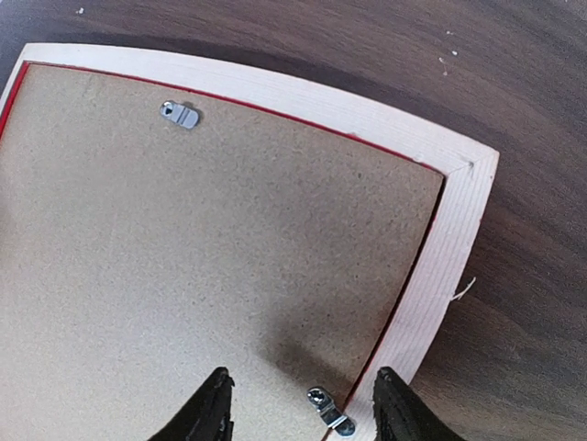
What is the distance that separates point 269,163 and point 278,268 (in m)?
0.042

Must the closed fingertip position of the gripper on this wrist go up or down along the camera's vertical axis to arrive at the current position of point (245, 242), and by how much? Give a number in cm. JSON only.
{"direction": "up", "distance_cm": 4.5}

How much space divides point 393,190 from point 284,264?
0.051 meters

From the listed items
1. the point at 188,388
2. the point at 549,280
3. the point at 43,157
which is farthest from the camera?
the point at 43,157

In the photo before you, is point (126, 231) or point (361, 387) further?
point (126, 231)

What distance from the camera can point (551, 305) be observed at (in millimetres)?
97

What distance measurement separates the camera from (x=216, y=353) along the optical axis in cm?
12.4

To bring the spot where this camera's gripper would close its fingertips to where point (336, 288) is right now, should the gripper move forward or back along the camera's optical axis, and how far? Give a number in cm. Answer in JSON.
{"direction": "forward", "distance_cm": 2.5}

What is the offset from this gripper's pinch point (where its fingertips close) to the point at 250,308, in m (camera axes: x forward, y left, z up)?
(0.030, 0.021, 0.018)

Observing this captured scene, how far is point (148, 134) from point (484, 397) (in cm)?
19.7

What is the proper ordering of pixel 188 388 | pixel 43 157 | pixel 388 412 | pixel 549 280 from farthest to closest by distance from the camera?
pixel 43 157 → pixel 188 388 → pixel 549 280 → pixel 388 412

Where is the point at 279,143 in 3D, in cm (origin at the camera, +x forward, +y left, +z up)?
(12.5, 0.8, 3.1)

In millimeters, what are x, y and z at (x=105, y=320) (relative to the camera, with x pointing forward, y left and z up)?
(138, 103, -54)

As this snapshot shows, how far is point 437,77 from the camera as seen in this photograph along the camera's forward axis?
115mm

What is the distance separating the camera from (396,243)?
0.114 metres

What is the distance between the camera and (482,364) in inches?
4.03

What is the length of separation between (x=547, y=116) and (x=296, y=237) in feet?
0.411

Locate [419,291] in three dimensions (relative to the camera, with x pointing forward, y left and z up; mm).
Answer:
(109, -46, -28)

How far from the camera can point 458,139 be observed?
0.110m

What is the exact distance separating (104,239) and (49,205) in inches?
2.47

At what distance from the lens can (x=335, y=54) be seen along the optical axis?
0.410 feet

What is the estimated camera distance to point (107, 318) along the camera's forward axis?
5.40 inches

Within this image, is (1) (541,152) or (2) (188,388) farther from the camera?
(2) (188,388)

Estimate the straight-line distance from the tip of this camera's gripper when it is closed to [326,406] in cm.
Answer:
3.3

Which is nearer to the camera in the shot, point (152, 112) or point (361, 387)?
point (361, 387)

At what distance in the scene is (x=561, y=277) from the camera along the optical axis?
0.097 m

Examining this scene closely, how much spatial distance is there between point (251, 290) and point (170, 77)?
0.365 feet
